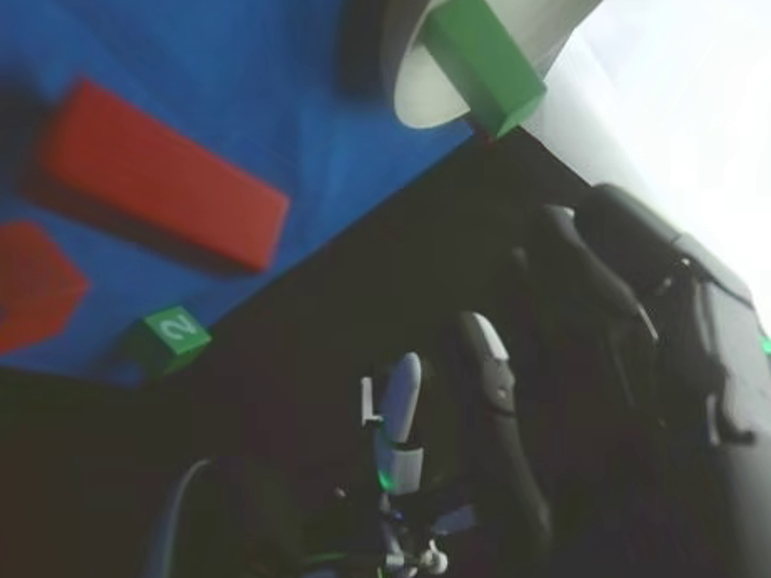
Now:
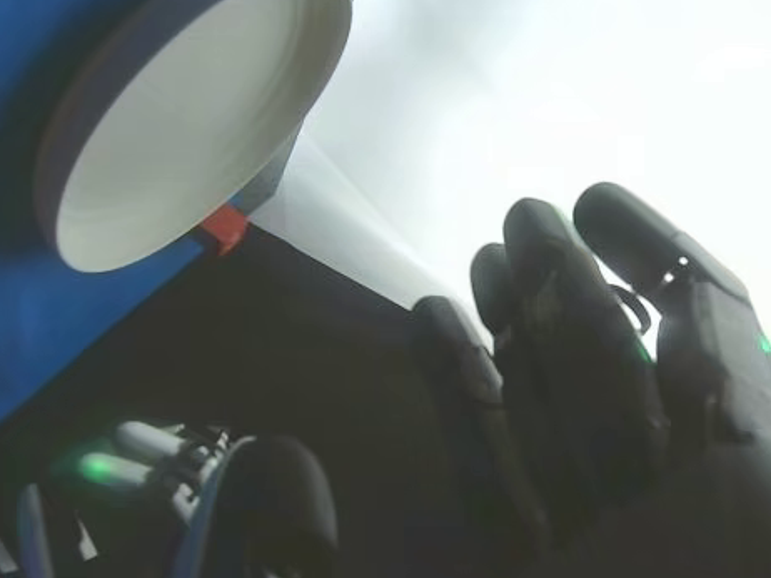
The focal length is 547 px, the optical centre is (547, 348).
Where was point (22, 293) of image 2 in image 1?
[345, 139]
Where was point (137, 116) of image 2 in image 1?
out of view
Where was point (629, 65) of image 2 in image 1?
out of view
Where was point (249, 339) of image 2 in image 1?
[496, 230]
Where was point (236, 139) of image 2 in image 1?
[543, 14]
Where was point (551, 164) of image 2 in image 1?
out of view
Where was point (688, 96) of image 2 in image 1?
out of view
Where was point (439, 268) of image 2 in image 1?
[685, 189]
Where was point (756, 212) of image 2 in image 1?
out of view
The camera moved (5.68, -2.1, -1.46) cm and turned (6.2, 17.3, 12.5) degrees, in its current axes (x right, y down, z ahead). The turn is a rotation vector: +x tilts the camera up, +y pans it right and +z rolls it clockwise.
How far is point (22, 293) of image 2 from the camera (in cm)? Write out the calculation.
In image 1: (345, 139)
Lens distortion: too large to triangulate
Depth by eye ≈ 29.4 cm
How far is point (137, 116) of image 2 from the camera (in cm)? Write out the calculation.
In image 1: out of view, so can't triangulate
Depth by eye ≈ 27.4 cm
